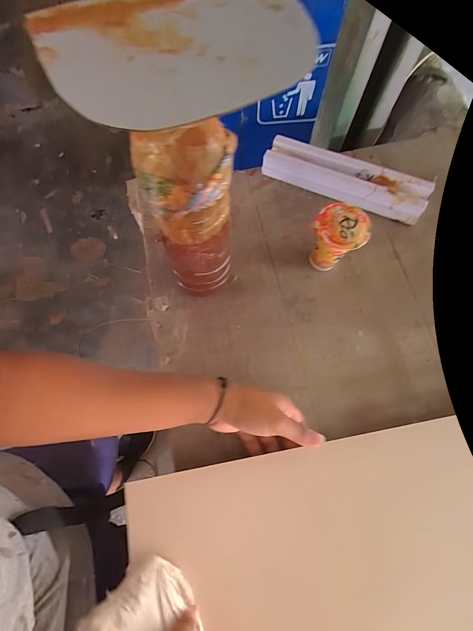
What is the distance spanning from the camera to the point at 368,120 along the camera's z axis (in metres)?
0.560

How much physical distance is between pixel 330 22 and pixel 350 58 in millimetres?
467

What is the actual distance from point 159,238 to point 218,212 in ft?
0.787

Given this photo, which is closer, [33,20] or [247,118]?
[33,20]

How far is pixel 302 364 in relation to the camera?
0.433m

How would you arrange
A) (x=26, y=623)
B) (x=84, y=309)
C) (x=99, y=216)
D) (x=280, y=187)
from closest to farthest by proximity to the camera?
(x=26, y=623), (x=280, y=187), (x=84, y=309), (x=99, y=216)

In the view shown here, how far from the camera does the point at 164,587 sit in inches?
11.52

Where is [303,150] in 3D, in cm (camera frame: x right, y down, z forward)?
(11.6, -28.7, 52.2)

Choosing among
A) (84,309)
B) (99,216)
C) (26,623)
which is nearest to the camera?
(26,623)

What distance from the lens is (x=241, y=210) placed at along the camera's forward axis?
1.706ft

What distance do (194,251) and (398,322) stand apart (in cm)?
33.0

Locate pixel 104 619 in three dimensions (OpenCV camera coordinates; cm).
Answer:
(-11.2, 25.8, 25.5)

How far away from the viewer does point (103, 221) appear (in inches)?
58.61

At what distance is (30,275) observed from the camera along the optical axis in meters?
1.406

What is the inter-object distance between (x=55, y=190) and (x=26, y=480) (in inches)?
64.29

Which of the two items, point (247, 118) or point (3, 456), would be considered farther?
point (247, 118)

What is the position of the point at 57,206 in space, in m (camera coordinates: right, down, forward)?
(-0.909, -0.552, 1.529)

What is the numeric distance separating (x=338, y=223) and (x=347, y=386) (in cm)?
22.4

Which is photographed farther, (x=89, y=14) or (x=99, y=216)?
(x=99, y=216)

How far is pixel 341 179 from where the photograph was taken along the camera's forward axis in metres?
0.511

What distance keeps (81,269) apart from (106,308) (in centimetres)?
23.1

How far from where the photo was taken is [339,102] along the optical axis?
523 mm

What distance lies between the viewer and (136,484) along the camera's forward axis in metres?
0.343
